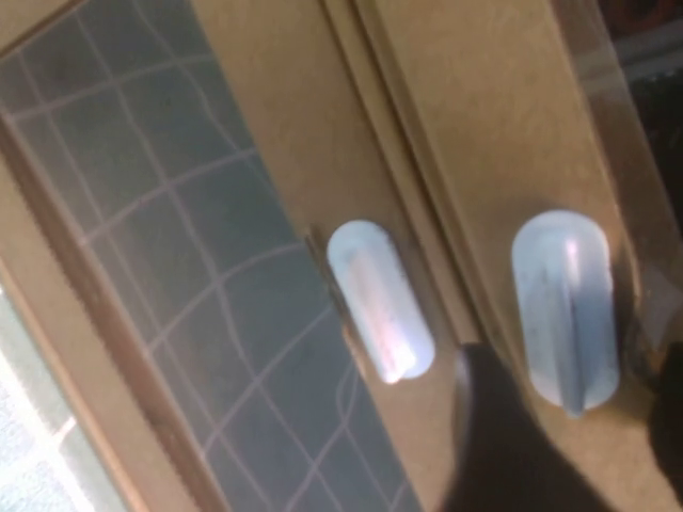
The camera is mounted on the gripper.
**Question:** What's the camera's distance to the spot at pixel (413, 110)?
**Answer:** It's about 12.9 cm away.

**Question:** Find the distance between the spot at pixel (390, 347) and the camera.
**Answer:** 14.9 cm or so.

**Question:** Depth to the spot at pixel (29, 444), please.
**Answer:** I'd say 19.9 cm.

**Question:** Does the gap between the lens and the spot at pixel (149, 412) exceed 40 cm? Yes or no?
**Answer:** no

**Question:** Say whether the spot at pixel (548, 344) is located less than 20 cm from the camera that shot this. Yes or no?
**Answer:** yes

